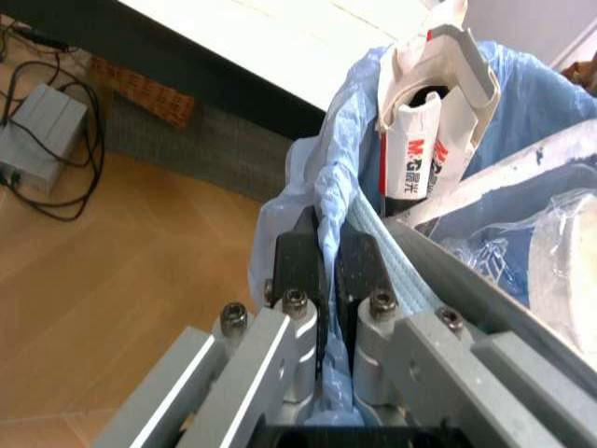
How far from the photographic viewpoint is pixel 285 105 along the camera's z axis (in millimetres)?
254

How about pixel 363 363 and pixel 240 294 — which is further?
pixel 240 294

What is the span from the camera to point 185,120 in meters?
1.017

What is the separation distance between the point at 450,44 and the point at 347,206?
0.244 ft

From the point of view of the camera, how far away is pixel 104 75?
895 mm

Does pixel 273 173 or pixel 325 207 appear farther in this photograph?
pixel 273 173

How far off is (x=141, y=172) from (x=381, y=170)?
3.407 feet

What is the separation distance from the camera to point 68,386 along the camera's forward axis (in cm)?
69.0

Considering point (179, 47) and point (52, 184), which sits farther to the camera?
point (52, 184)

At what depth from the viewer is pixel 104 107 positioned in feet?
3.385

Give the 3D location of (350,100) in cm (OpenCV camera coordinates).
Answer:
(2.4, -4.1, 13.4)

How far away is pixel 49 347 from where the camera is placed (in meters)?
0.700

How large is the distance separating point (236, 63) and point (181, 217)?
2.900 feet

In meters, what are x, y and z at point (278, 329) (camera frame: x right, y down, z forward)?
(-0.005, 0.021, 0.079)

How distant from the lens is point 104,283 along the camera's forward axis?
2.685 feet

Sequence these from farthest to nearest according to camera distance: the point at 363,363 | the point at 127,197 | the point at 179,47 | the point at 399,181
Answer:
1. the point at 127,197
2. the point at 179,47
3. the point at 399,181
4. the point at 363,363

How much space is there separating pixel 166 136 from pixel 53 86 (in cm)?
37.0

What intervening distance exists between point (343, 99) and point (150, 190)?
101.2 centimetres

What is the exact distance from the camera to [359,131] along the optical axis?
0.132 metres

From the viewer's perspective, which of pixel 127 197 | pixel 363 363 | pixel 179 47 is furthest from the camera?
pixel 127 197

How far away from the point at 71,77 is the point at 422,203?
1.249 m

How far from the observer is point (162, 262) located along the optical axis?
3.057 ft

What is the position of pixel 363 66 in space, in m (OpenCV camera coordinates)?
(0.033, -0.058, 0.149)
